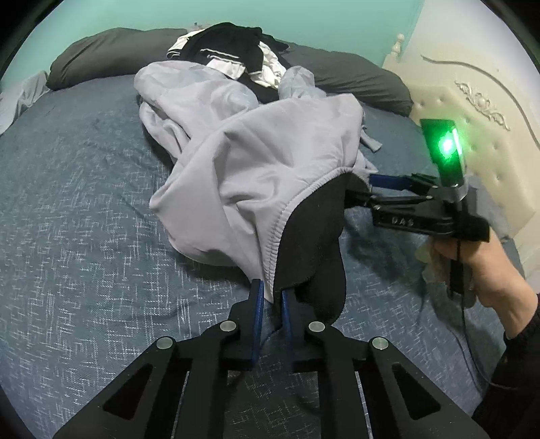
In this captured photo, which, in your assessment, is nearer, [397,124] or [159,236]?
[159,236]

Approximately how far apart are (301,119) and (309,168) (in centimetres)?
6.2

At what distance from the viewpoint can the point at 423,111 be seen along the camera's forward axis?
2.520 ft

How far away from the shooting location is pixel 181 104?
0.199 m

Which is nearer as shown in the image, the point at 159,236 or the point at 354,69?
the point at 159,236

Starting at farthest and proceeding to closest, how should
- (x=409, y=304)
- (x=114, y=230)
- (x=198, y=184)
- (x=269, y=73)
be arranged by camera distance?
1. (x=269, y=73)
2. (x=409, y=304)
3. (x=114, y=230)
4. (x=198, y=184)

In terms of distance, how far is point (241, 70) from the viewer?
0.458 meters

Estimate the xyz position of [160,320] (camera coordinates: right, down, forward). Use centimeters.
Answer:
(-9.1, 7.3, 14.5)

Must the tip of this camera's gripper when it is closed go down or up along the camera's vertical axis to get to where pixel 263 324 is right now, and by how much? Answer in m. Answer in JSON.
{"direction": "down", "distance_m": 0.043}

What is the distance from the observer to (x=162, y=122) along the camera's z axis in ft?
0.665

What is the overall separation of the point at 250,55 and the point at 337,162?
1.787 ft

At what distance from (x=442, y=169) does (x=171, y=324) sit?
264mm

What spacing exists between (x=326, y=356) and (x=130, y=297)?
162 millimetres

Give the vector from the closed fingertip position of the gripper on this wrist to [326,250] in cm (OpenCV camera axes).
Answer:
(4.1, -2.2, 1.8)

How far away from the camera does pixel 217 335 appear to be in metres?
0.074

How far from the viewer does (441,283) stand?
24.4 cm

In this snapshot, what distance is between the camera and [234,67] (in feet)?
1.473

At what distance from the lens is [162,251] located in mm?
178

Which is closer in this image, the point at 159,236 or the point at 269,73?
the point at 159,236

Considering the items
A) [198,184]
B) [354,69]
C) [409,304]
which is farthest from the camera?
[354,69]

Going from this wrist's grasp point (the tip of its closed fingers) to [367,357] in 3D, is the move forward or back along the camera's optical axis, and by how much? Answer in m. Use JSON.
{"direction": "back", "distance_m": 0.067}

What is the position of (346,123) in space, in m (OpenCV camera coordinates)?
(0.080, -0.116, 0.190)

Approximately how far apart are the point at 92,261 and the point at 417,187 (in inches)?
14.38

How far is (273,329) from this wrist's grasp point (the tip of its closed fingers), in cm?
5.7

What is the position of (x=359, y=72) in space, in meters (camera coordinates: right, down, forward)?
(0.419, -0.753, 0.701)

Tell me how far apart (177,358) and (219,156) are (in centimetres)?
12.4

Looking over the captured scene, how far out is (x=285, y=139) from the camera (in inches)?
6.37
